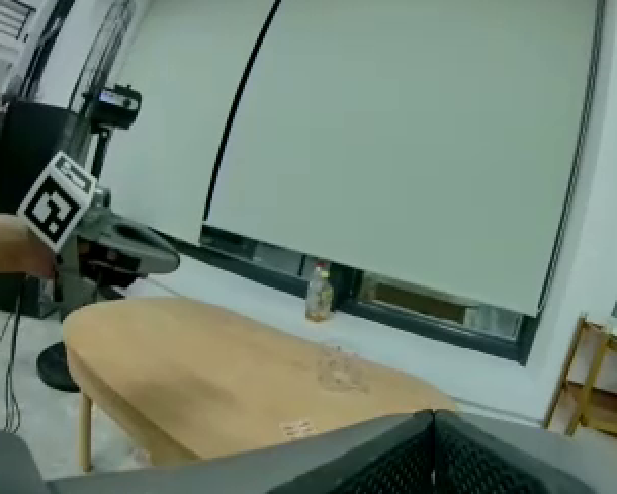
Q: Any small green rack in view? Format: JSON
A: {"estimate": false}
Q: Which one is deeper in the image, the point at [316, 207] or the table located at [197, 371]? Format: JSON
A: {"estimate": "point at [316, 207]"}
